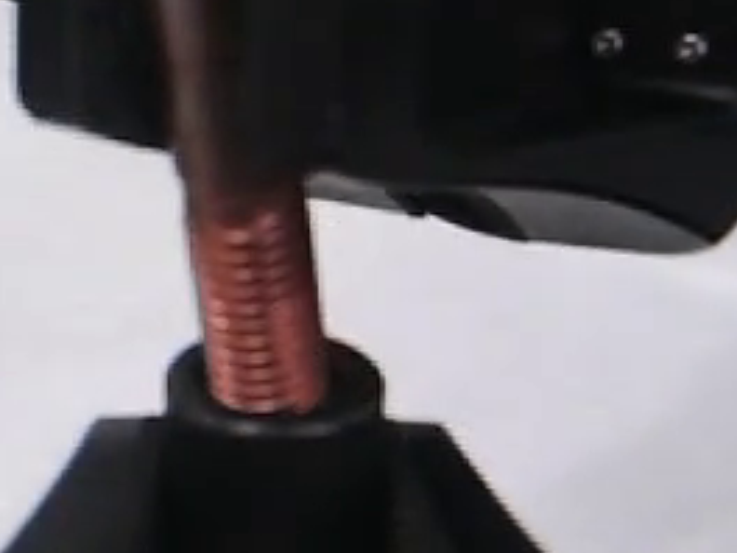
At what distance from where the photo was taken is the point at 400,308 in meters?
0.669

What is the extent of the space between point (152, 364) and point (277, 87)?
50.7cm

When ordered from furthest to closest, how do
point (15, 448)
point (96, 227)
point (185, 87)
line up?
point (96, 227) > point (15, 448) > point (185, 87)

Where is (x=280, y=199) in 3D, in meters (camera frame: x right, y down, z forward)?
(-0.006, -0.006, 0.102)

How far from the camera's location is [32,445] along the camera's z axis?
53.0 centimetres

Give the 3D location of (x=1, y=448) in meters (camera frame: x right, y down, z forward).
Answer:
(-0.141, 0.066, 0.527)

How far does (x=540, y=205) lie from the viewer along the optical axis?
0.137 meters

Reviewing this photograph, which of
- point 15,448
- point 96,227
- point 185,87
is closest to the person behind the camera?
point 185,87

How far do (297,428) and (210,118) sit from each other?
2.4cm

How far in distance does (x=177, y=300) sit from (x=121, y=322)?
3.3 centimetres

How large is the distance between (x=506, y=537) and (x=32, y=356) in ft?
1.655

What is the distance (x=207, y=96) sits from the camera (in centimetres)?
9.2

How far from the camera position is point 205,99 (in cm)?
9.2

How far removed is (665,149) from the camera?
13.4cm

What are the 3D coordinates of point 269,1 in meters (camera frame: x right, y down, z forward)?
(-0.006, -0.018, 0.090)

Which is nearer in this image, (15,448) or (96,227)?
(15,448)

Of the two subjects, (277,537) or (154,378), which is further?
(154,378)

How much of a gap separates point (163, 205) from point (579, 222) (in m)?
0.579

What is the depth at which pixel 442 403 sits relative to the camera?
608 mm

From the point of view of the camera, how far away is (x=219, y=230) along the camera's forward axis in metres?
0.101

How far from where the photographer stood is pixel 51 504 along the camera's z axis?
0.099 m

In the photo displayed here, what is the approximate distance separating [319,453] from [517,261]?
634mm

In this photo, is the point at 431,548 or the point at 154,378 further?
the point at 154,378
